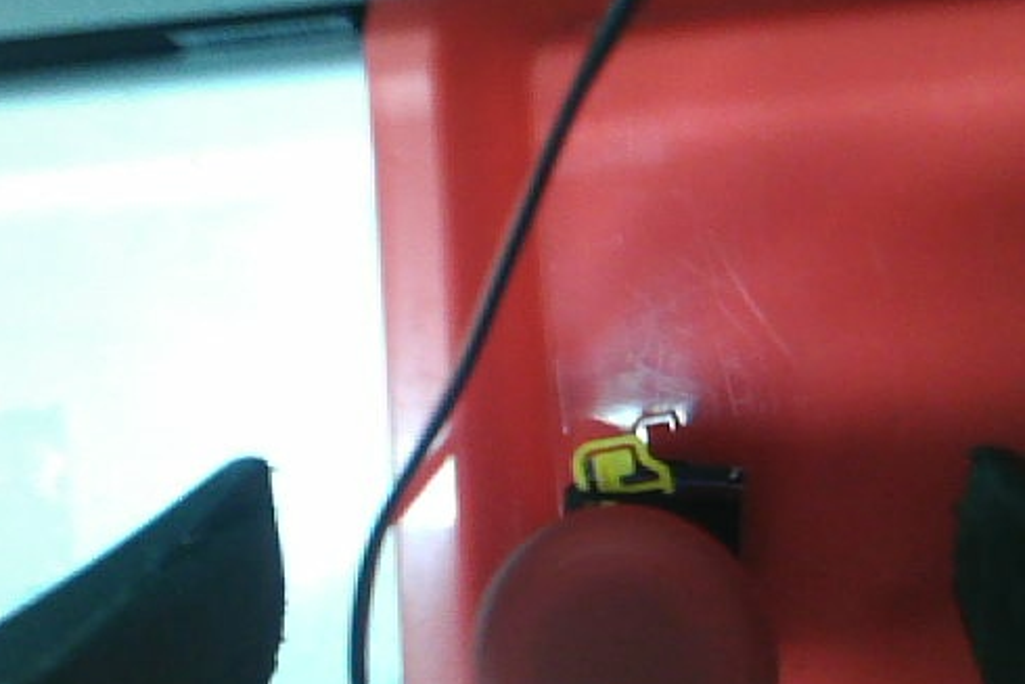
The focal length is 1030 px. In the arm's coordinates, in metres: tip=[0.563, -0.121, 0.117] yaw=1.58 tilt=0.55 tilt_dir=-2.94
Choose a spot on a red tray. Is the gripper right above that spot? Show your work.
Red tray: at (906, 203)
Going straight down, the gripper lands at: (655, 525)
Gap right in the image ≈ 0.044 m
Gap up in the image ≈ 0.055 m
Image right, in the arm's axes = (cos(yaw), sin(yaw)) = (cos(1.58), sin(1.58)) = (-0.009, 1.000)
Image up, in the arm's axes = (-sin(yaw), cos(yaw)) = (-1.000, -0.009)
Move = gap right × image right + gap up × image up = 0.044 × (-0.009, 1.000) + 0.055 × (-1.000, -0.009) = (-0.055, 0.044) m
Goal = tip + move = (0.563, -0.121) + (-0.055, 0.044) = (0.508, -0.077) m
Length of the move = √((-0.055)² + 0.044²) = 0.070 m
Lined up (within 0.02 m)? 0.070 ≥ 0.02, so no
